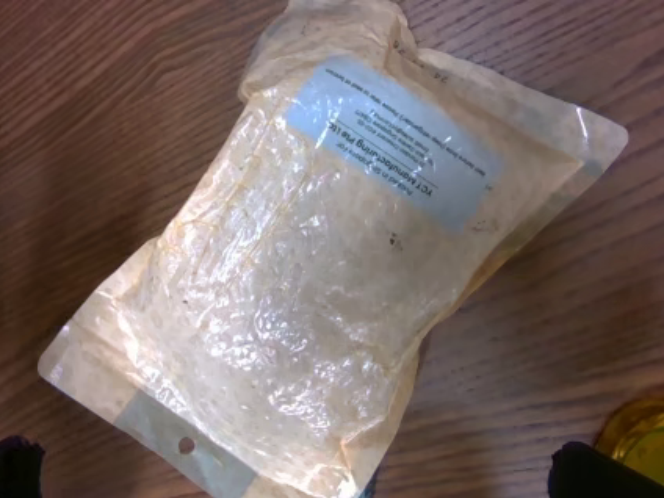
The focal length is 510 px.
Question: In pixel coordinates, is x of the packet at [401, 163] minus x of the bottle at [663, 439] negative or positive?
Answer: negative

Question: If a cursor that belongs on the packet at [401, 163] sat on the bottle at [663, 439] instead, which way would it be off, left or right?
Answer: right

